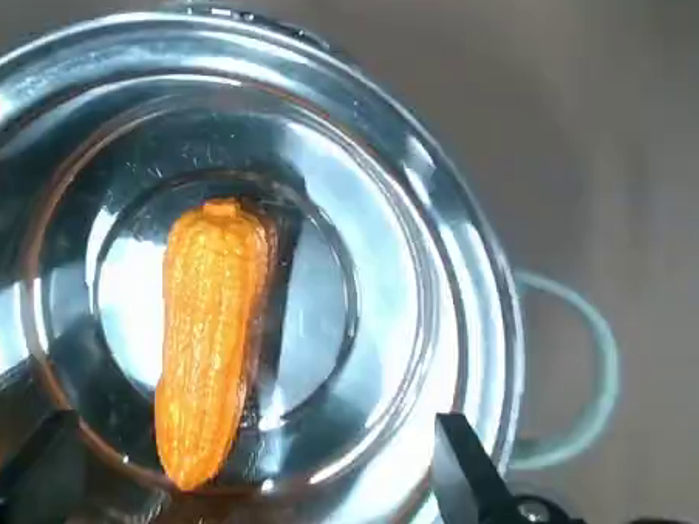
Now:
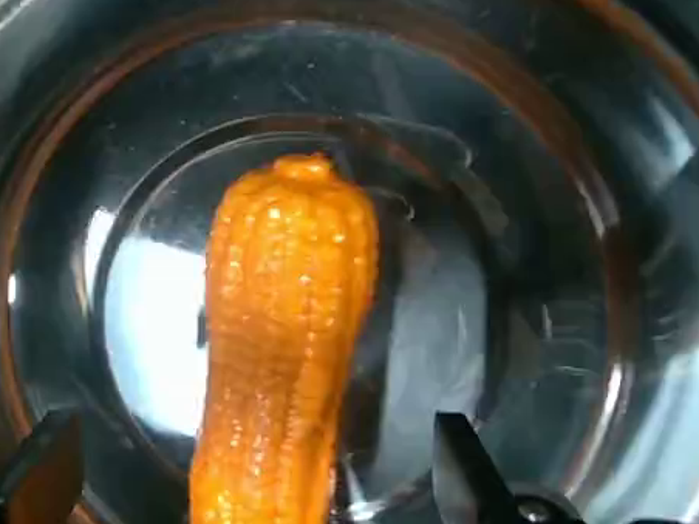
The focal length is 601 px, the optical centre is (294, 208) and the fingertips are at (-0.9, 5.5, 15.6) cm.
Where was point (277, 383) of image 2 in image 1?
[204, 336]
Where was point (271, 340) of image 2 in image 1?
[199, 312]
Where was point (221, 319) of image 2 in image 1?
[171, 299]
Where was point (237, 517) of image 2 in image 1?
[182, 417]
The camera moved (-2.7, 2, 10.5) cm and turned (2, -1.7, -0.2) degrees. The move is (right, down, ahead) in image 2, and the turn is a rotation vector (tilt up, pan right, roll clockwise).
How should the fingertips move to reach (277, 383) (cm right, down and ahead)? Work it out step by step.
Same point in image 1: (204, 336)
Lens distortion: small
Without the rotation = (204, 336) rotated by (-2, 1.7, 0.2) degrees = (221, 357)
Shift in x = 221 - 277 = -56 px
Pixels from centre = 221 - 294 = -73 px
Depth = (focal length * move right - pixels from centre * move ahead) / shift = (601 * (-2.7) - (-73) * 10.5) / (-56) = (-1622.7 - (-766.5)) / (-56) = -856.2 / (-56) = 15.3 cm
Right of the camera = (x - centre x) * depth / focal length = (277 - 294) * 15.3 / 601 = -0.4 cm
Down from the camera = (y - centre y) * depth / focal length = (383 - 208) * 15.3 / 601 = 4.5 cm
From the fingertips = (right, down, depth) - fingertips = (-0.4, 4.5, 15.3) - (-0.9, 5.5, 15.6) = (0.5, -1.0, -0.3) cm
Would closing now pinch that exact spot? maybe
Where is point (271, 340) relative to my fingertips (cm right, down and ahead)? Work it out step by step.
Same point in image 1: (199, 312)
Lens distortion: small
Without the rotation = (199, 312) rotated by (-2, 1.7, 0.2) degrees = (216, 333)
Shift in x = 216 - 271 = -55 px
Pixels from centre = 216 - 294 = -78 px
Depth = (focal length * move right - pixels from centre * move ahead) / shift = (601 * (-2.7) - (-78) * 10.5) / (-55) = (-1622.7 - (-819)) / (-55) = -803.7 / (-55) = 14.6 cm
Right of the camera = (x - centre x) * depth / focal length = (271 - 294) * 14.6 / 601 = -0.6 cm
Down from the camera = (y - centre y) * depth / focal length = (340 - 208) * 14.6 / 601 = 3.2 cm
From the fingertips = (right, down, depth) - fingertips = (-0.6, 3.2, 14.6) - (-0.9, 5.5, 15.6) = (0.3, -2.3, -1.0) cm
Would closing now pinch that exact spot? no
